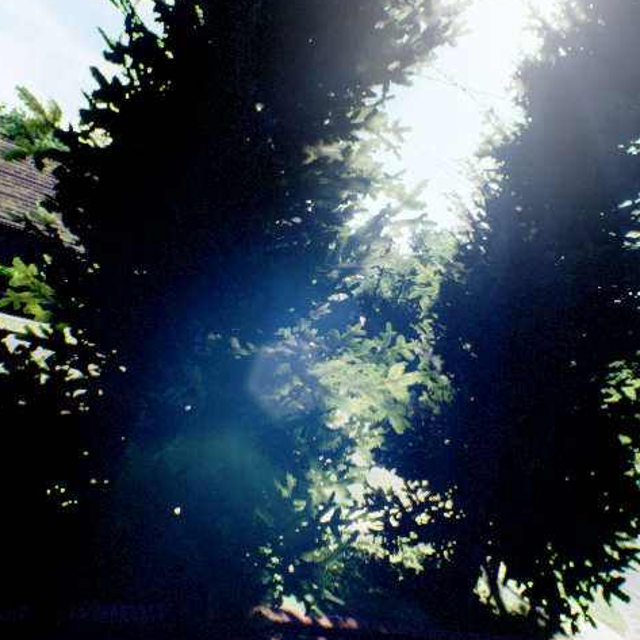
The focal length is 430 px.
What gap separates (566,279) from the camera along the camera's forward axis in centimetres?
611

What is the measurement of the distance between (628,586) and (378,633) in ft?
28.9

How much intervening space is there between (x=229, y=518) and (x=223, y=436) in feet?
2.75

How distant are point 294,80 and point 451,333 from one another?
4.63 m

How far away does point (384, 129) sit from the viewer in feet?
16.2

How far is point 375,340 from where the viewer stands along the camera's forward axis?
17.2ft

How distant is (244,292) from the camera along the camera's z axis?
4.16 m

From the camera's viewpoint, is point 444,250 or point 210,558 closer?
point 210,558

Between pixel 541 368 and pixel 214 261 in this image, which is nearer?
pixel 214 261

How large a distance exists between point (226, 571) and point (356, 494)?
24.2 ft

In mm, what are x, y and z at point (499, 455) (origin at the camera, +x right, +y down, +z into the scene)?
(2564, 1899, 6207)

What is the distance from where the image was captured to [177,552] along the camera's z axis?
4.24 meters

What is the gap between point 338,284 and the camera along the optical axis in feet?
17.6

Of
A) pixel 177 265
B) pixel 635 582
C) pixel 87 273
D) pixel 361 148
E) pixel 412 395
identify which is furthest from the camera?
pixel 635 582

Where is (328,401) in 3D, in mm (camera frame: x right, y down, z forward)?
(102, 889, 4918)

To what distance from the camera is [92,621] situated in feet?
11.5

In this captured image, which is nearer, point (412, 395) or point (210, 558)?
point (210, 558)

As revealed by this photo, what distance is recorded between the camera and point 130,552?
435cm

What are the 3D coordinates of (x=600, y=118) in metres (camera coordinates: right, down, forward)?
(4.35, -3.13, 6.30)

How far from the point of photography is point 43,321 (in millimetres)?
5299

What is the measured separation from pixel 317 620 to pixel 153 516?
1.99m

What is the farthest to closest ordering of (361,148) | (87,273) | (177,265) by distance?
1. (177,265)
2. (87,273)
3. (361,148)

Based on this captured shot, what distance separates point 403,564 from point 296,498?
477 cm
